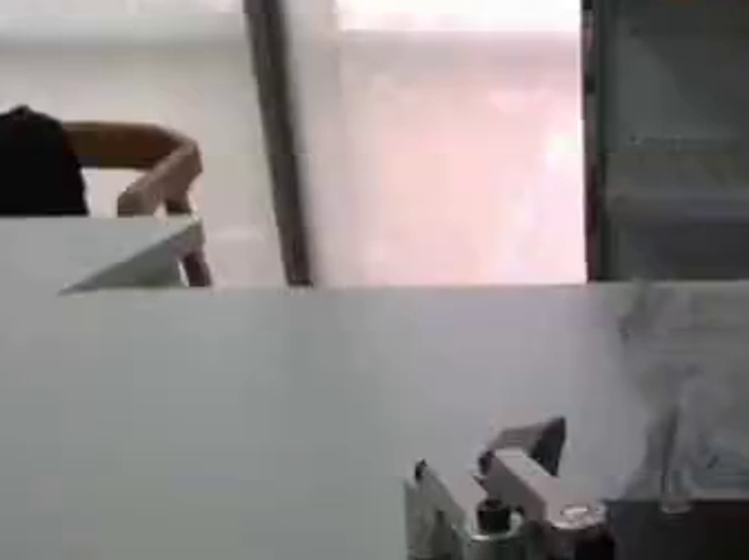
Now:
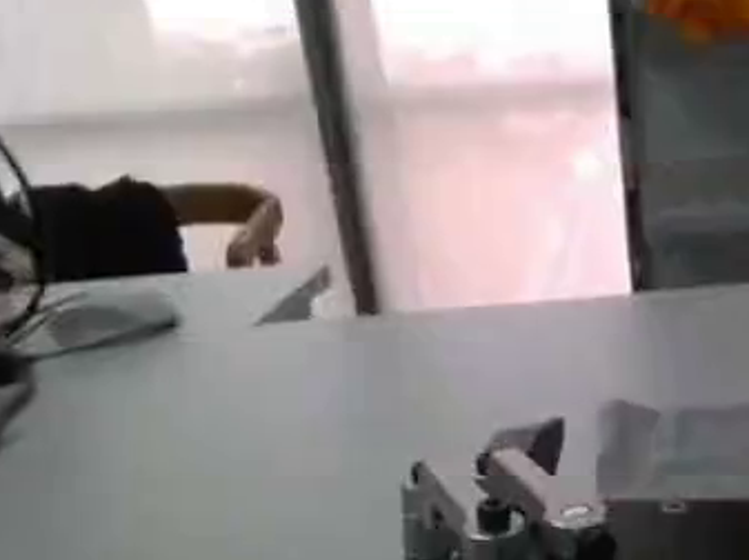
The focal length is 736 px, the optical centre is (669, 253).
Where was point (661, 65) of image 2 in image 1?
[639, 30]
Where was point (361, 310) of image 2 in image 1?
[290, 280]
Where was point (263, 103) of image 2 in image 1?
[192, 39]
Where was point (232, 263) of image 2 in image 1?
[123, 213]
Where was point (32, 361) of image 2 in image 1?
out of view
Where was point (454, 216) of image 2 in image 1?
[401, 182]
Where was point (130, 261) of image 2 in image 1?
[18, 200]
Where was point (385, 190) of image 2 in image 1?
[325, 147]
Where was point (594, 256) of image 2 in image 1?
[552, 238]
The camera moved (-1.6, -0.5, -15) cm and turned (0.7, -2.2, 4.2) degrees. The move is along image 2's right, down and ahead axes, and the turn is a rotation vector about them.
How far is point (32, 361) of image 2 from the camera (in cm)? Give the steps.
In image 1: out of view, so can't triangulate
Estimated depth ~ 60.2 cm
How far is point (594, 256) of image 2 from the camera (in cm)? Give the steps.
In image 1: (552, 238)
Lens distortion: small
With the camera's turn undone = (552, 238) rotated by (-0.7, 2.2, -4.2) degrees = (580, 255)
Shift in x = 580 - 594 = -14 px
Pixels from centre = 580 - 669 = -89 px
Depth = (focal length * move right - pixels from centre * move ahead) / shift = (736 * (-1.6) - (-89) * (-15)) / (-14) = (-1177.6 - 1335) / (-14) = -2512.6 / (-14) = 179.5 cm
